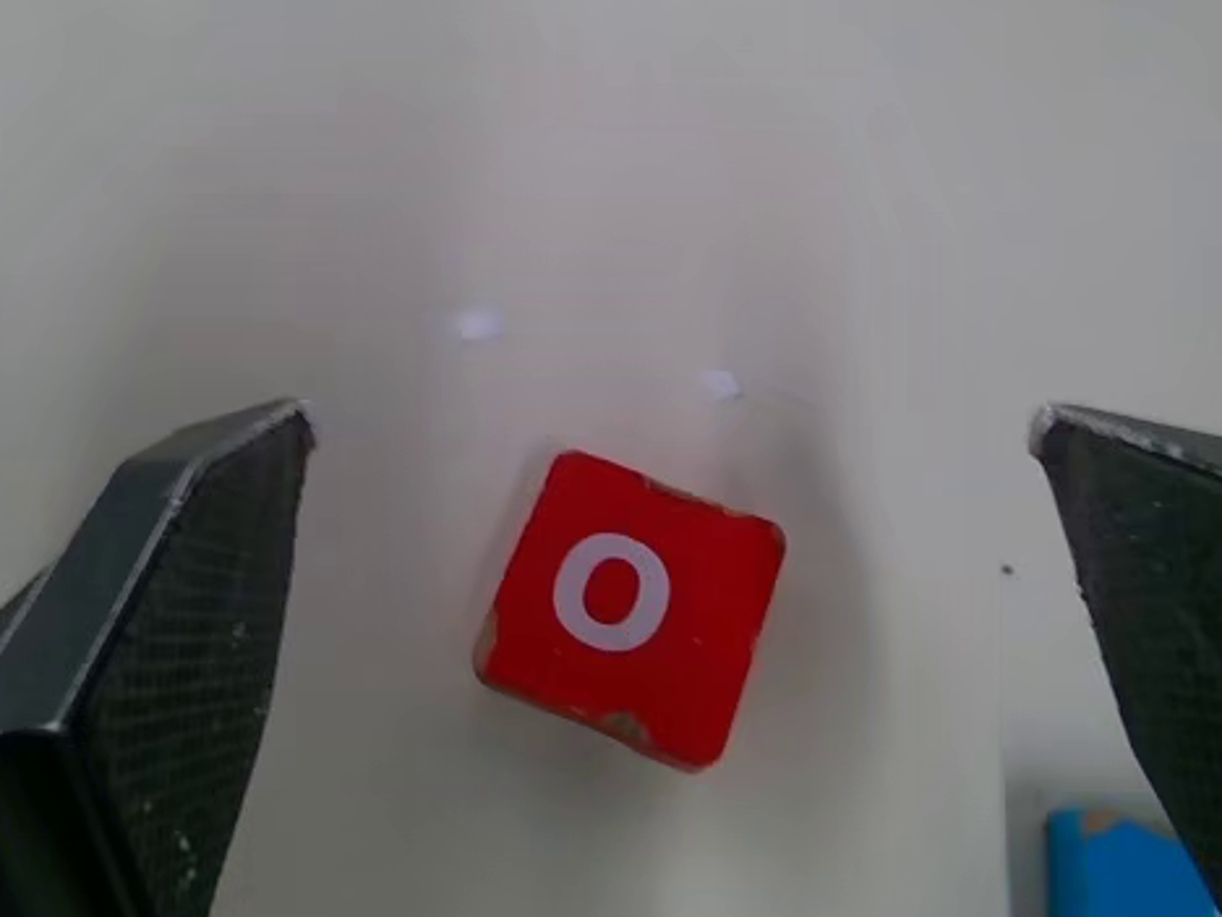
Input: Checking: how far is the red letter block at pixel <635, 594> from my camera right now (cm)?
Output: 11.8 cm
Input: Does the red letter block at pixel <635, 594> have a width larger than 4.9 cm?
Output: no
